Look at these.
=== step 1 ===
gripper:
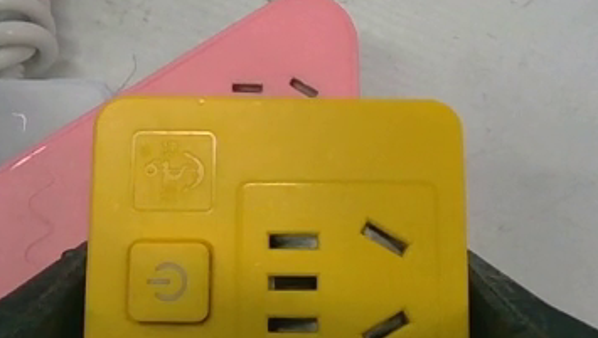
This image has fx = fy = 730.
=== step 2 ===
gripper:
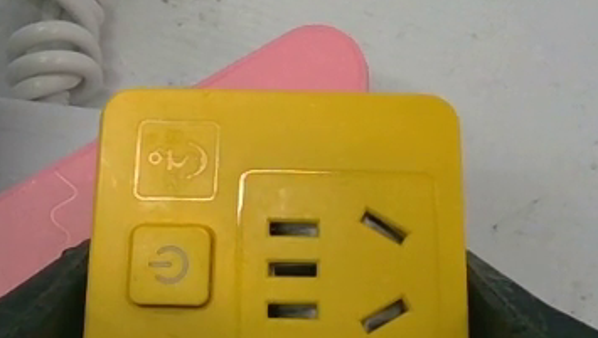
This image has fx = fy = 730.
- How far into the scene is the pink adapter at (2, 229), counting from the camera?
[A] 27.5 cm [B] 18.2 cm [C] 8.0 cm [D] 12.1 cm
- [B]
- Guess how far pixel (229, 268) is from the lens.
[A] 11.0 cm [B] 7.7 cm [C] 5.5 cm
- [A]
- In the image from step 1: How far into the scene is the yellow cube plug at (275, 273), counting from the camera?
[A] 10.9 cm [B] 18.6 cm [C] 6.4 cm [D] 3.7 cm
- [A]
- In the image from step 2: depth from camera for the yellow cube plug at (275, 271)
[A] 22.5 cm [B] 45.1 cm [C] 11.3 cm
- [C]
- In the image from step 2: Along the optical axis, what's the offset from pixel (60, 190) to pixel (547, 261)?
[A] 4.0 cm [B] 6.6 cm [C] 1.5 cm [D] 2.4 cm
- [B]
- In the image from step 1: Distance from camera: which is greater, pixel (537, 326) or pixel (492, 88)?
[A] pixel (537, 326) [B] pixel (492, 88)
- [B]
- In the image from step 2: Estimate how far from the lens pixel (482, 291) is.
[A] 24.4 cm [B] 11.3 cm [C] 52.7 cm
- [B]
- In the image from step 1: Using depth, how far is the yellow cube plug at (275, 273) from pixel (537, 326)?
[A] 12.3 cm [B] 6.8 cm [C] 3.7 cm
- [C]
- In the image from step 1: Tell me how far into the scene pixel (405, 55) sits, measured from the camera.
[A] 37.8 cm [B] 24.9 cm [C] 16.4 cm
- [B]
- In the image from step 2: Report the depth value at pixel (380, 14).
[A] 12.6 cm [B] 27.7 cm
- [B]
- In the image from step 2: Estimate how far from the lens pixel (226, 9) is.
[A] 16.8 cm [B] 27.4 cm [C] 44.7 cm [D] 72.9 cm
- [B]
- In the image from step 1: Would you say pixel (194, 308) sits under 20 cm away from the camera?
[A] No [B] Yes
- [B]
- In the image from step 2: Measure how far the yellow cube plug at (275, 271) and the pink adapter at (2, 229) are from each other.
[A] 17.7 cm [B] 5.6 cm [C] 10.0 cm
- [C]
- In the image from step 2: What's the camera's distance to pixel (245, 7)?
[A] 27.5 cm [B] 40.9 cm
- [A]
